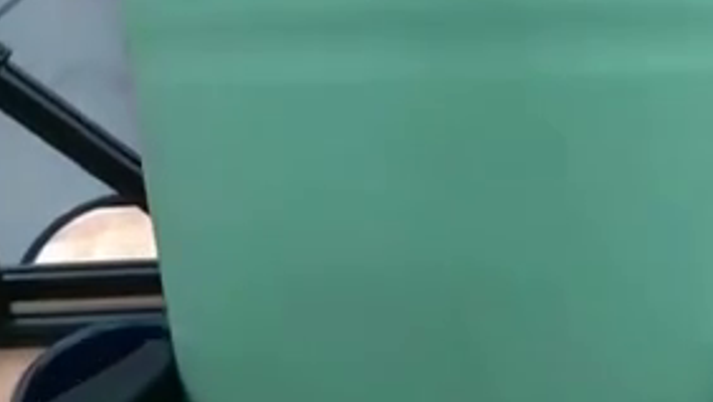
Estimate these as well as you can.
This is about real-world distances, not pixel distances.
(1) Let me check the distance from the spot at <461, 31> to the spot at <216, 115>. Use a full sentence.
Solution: The spot at <216, 115> lies at a distance from the spot at <461, 31> of about 0.02m.
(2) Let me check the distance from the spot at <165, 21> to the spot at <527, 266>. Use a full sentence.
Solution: The spot at <527, 266> lies at a distance from the spot at <165, 21> of about 0.04m.
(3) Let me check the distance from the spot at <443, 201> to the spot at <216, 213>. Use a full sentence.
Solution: The spot at <216, 213> lies at a distance from the spot at <443, 201> of about 0.02m.
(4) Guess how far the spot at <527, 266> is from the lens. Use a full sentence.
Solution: The spot at <527, 266> sits 0.07m from the camera.
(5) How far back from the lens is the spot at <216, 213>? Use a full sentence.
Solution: In this image, the depth of the spot at <216, 213> is roughly 0.08m.
